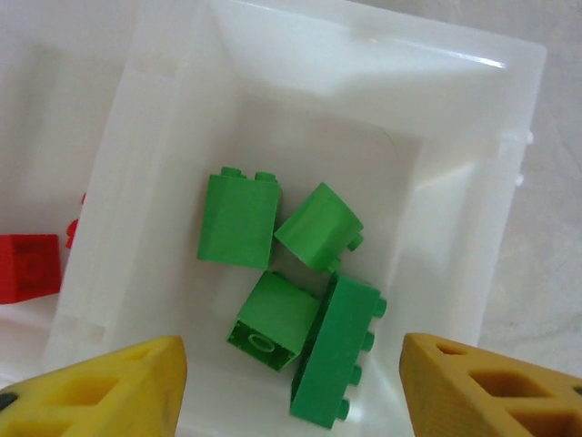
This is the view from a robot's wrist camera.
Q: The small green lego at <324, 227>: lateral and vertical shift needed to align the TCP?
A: 1.5 cm right / 0.0 cm up
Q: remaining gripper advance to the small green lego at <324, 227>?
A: Around 7.2 cm
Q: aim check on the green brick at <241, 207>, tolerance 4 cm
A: Yes
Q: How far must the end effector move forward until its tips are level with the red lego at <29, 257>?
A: Around 7.7 cm
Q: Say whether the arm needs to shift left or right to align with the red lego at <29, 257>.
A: Left
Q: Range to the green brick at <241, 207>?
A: Around 15.6 cm
